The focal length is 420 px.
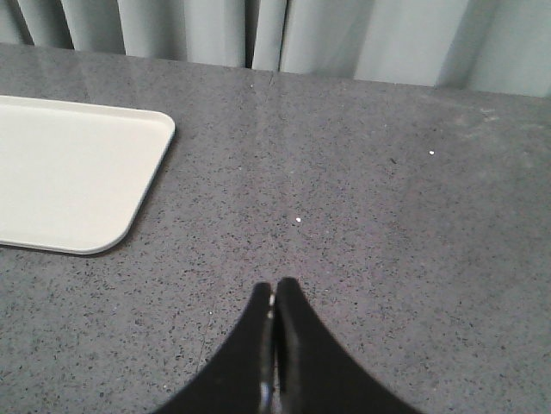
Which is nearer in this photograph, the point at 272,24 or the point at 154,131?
the point at 154,131

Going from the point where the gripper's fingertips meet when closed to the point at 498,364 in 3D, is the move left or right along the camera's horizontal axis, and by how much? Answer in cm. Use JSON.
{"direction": "right", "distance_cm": 17.1}

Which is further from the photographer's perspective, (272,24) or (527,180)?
(272,24)

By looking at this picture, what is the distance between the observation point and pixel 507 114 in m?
0.585

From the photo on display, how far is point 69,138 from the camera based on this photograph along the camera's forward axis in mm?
497

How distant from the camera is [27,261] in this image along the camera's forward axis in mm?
374

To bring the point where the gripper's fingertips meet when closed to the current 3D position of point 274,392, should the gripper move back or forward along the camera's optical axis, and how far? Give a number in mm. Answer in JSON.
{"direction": "back", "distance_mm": 34}

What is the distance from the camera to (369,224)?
0.425 m

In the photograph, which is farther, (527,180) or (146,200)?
(527,180)

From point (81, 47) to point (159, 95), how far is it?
195 millimetres

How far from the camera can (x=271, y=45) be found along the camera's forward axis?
2.036 feet

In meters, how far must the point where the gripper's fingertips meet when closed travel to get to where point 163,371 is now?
0.233

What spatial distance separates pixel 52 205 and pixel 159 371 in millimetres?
210

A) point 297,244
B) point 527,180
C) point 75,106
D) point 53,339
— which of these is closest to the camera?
point 53,339

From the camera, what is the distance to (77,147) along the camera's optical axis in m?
0.488

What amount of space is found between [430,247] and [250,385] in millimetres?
375

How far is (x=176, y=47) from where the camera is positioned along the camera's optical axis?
2.186ft

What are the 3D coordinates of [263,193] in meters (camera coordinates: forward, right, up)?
(0.450, -0.010, 0.004)

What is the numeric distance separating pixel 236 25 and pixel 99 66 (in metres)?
0.209

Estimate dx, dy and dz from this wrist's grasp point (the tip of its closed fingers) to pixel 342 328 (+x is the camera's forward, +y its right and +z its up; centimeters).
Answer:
(22.7, 5.3, -7.4)

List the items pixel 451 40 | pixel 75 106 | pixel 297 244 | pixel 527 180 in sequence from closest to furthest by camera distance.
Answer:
pixel 297 244, pixel 527 180, pixel 75 106, pixel 451 40

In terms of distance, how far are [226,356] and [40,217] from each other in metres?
0.396

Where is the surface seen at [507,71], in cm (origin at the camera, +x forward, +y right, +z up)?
(61.8, 33.9, 18.1)

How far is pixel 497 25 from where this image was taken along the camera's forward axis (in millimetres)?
581

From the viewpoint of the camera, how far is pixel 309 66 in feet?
2.100

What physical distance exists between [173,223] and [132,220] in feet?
0.125

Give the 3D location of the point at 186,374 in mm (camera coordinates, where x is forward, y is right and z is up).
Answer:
(311, -63, -129)
